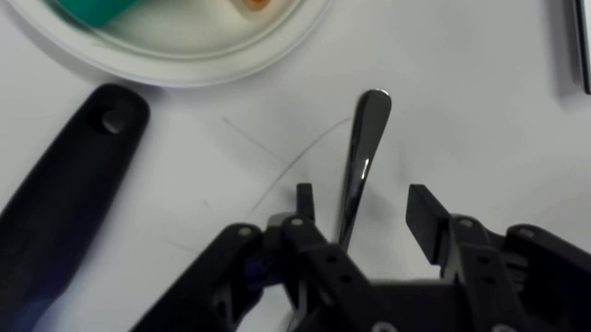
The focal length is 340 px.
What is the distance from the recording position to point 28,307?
0.139 metres

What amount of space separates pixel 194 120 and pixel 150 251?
69mm

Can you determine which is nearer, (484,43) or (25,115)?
(25,115)

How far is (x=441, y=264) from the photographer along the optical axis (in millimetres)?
136

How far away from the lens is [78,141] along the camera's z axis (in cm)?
13.9

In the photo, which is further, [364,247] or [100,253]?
[364,247]

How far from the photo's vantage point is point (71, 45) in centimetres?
13.6

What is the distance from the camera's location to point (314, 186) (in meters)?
0.182

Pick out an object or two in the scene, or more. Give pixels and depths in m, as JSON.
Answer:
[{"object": "black tool handle", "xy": [69, 193], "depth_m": 0.140}]

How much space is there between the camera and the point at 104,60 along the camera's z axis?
13.9cm

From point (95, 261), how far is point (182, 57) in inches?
4.19

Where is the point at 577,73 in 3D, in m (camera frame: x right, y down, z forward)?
(0.171, -0.057, 0.207)

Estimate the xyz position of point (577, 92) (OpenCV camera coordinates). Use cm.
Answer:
(17.3, -4.6, 21.0)

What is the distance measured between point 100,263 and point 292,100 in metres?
0.124

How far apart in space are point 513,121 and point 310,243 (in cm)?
16.4

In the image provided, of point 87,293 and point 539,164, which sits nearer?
point 87,293

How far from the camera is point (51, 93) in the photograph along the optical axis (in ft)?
0.494

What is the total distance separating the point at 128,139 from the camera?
146 mm
